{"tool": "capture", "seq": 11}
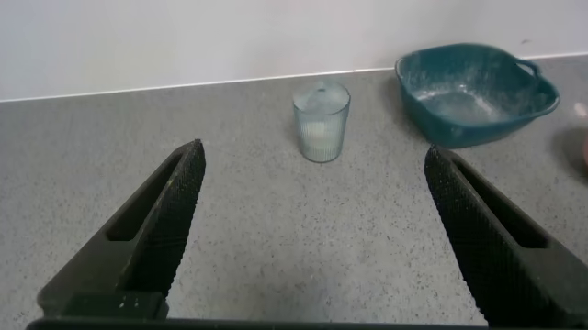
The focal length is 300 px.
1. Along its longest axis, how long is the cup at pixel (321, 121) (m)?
0.128 meters
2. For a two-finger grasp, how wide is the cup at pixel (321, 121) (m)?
0.073 meters
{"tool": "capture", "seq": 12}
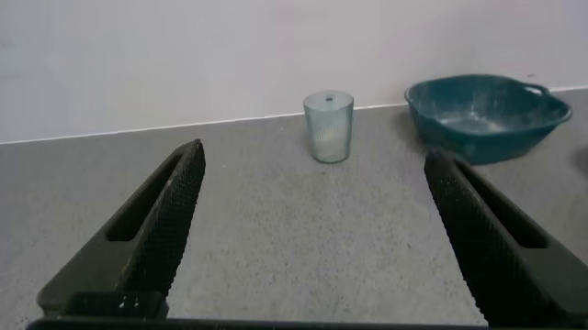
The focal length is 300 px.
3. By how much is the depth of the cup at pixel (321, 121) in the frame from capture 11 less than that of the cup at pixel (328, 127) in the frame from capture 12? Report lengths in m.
0.073 meters
